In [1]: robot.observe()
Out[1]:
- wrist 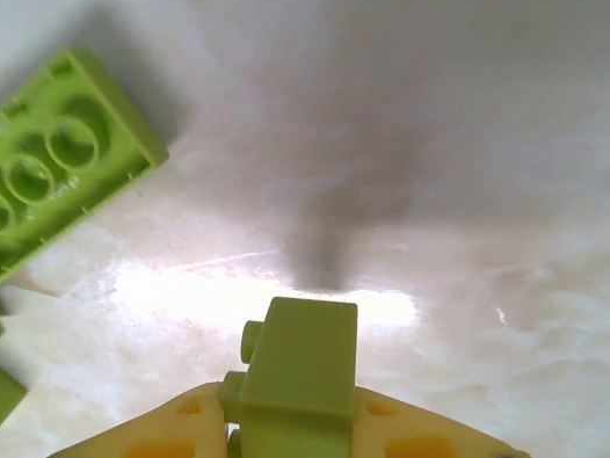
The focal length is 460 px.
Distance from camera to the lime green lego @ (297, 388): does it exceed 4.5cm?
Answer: yes
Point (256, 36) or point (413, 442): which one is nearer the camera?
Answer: Should be point (413, 442).
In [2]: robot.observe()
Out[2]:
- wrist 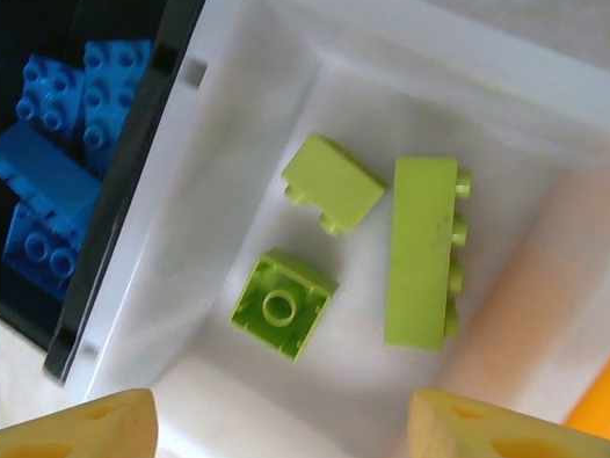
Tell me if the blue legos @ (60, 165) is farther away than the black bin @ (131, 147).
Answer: yes
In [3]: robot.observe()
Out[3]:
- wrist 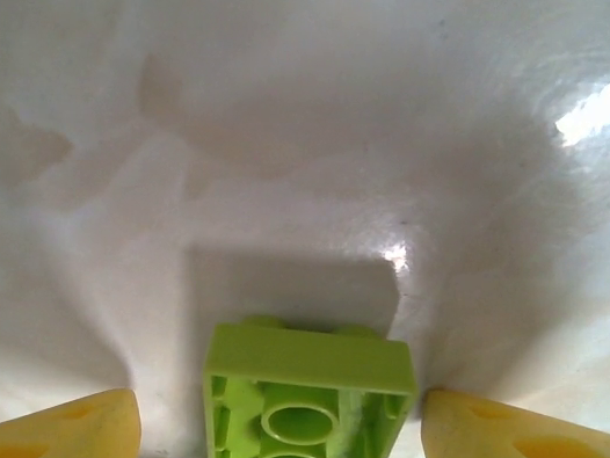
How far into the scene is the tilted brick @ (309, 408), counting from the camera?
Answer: The depth is 8.0cm.
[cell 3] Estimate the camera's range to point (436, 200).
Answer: The camera is 6.4cm from point (436, 200).
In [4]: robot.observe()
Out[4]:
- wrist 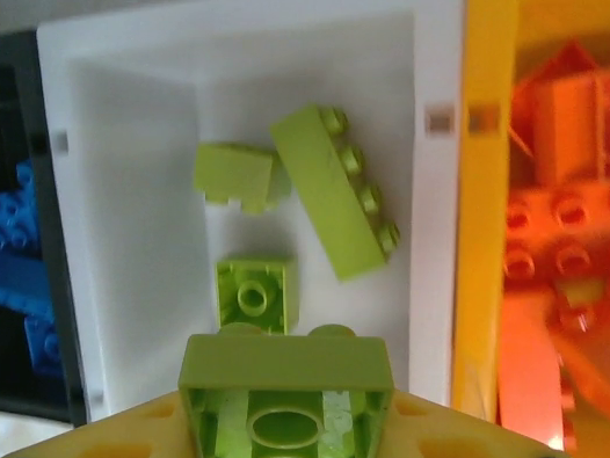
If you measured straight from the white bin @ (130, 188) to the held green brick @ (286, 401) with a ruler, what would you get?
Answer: I'd say 11.4cm.
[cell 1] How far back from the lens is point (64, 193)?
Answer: I'd say 11.2cm.
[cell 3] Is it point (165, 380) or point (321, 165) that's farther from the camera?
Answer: Probably point (165, 380).
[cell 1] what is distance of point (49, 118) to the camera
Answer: 10.3cm, roughly.
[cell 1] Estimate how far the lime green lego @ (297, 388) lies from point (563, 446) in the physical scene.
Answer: The distance is about 11.7cm.
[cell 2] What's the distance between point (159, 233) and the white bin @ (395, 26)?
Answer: About 8.1cm.
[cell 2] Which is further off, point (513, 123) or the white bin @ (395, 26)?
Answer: I think point (513, 123).
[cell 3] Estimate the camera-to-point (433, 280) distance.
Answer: Its depth is about 7.3cm.
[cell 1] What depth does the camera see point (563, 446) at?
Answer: 14.7cm or so.
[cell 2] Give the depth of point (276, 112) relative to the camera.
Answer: 16.2cm.
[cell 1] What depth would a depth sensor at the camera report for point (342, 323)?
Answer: The depth is 9.4cm.
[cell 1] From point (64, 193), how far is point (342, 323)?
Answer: I get 7.6cm.
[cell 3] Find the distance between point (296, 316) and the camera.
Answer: Its depth is about 7.9cm.
